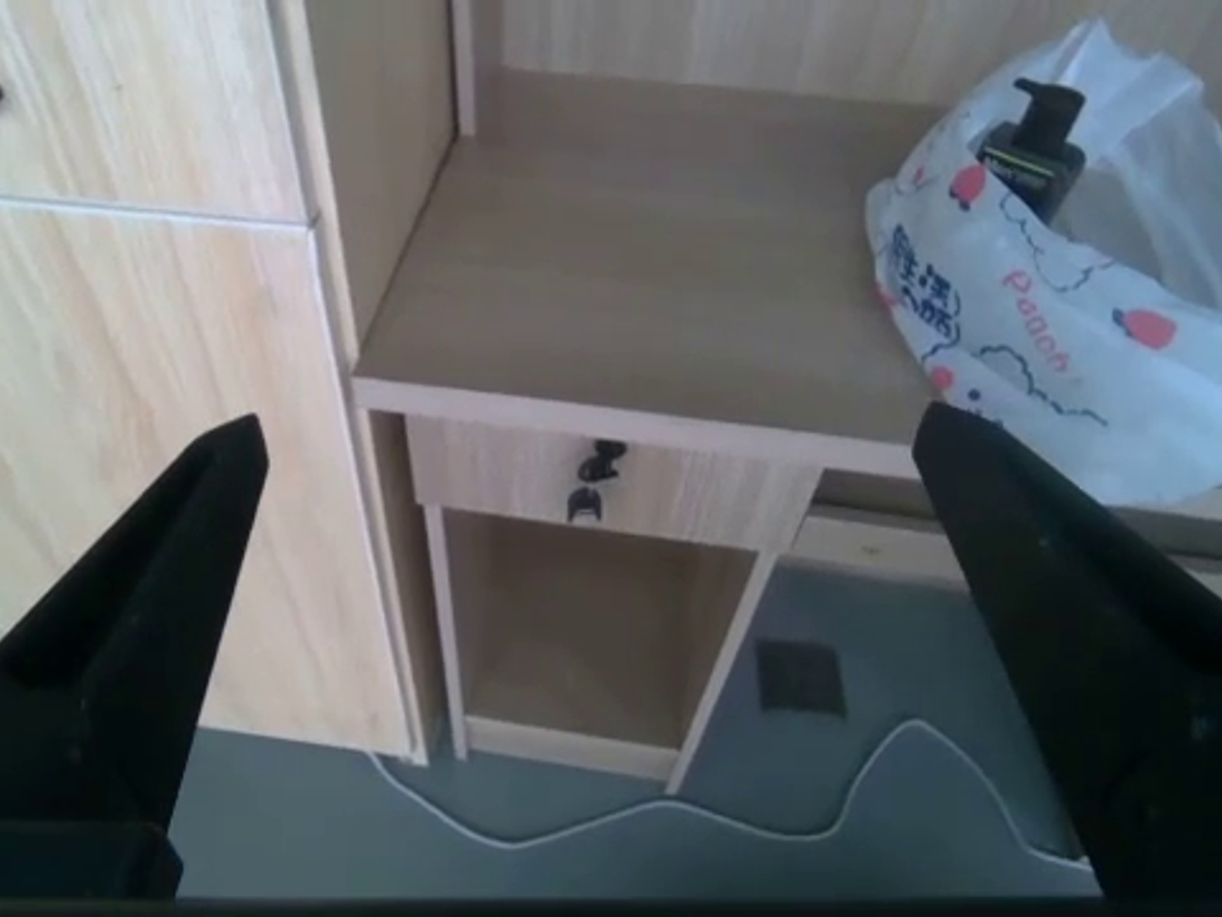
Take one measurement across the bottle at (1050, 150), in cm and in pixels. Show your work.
True span ≈ 5.7 cm
Opposite edges: (1001, 124), (1082, 167)
Span in pixels = sqrt((1082 - 1001)^2 + (167 - 124)^2) = 92 px
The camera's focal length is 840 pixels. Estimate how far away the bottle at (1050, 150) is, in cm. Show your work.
Distance = focal length * true span / span in pixels = 840 * 5.7 / 92 = 52.0 cm
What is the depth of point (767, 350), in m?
0.550
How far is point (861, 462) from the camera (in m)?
0.512
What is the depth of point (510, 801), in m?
1.011
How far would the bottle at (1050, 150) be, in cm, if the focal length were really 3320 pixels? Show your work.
Distance = focal length * true span / span in pixels = 3320 * 5.7 / 92 = 205.7 cm
